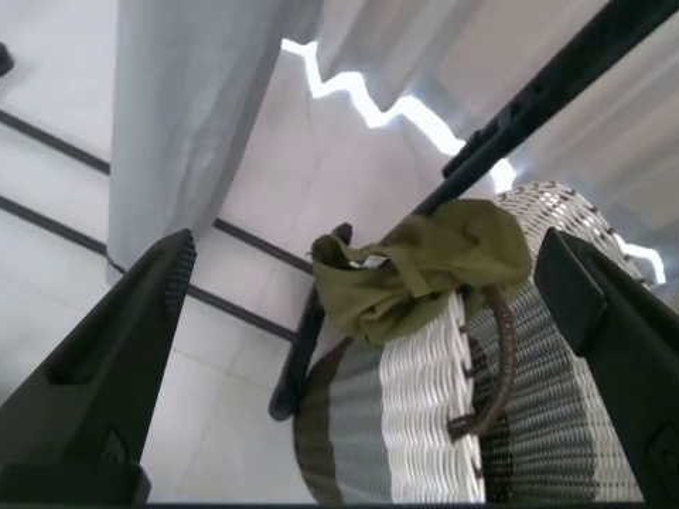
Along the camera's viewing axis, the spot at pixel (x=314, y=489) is 665 mm out.
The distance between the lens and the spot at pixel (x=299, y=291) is 856 mm.
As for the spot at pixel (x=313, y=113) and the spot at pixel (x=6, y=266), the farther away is the spot at pixel (x=313, y=113).
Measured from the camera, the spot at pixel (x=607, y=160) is 1066 mm away.
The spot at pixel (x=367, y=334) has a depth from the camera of 478 mm.
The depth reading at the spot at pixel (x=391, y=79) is 1062 mm.
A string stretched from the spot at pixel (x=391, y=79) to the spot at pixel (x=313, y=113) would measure 197 mm.
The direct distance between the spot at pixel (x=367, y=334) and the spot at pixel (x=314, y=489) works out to 328 mm.
